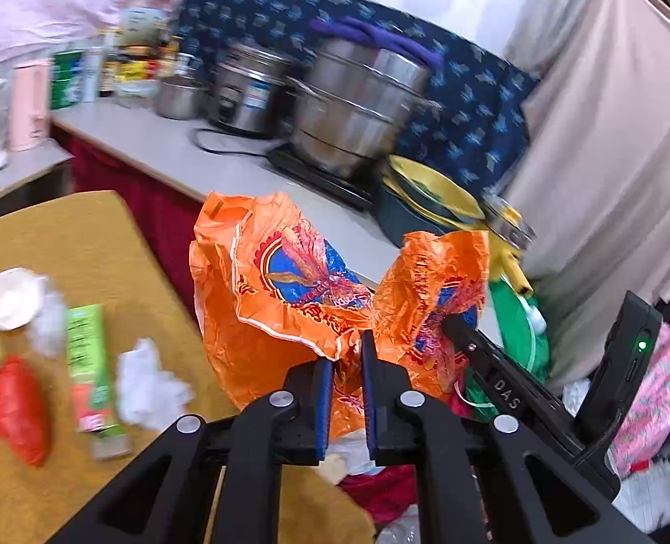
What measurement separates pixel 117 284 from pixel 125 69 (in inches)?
36.14

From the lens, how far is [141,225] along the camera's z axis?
2.310ft

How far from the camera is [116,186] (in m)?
0.640

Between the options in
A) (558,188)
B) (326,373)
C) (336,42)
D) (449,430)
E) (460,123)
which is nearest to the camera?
(449,430)

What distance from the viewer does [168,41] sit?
0.781 meters

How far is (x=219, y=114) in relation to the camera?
0.730 m

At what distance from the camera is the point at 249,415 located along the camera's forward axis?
71 mm

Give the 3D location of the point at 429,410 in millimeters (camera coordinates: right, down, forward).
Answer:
(25, 37, 72)

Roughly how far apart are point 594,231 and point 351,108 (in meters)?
0.841

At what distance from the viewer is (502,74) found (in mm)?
693

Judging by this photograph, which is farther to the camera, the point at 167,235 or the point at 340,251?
the point at 167,235

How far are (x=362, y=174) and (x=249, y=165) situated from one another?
0.881 feet

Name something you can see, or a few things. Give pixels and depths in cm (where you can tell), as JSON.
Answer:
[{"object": "red bag", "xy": [14, 405]}, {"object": "yellow table", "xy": [73, 236]}, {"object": "white tissue", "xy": [148, 385], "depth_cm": 23.3}, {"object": "green box", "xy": [88, 365]}, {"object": "crumpled orange plastic bag", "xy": [272, 296]}, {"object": "paper cup", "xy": [11, 298]}]

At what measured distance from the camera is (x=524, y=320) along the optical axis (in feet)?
2.445

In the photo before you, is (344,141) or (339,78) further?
(344,141)

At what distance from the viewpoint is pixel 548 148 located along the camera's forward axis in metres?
0.660

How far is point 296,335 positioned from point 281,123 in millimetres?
887

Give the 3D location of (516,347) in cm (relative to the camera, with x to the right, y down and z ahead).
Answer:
(47.2, 20.2, 68.4)
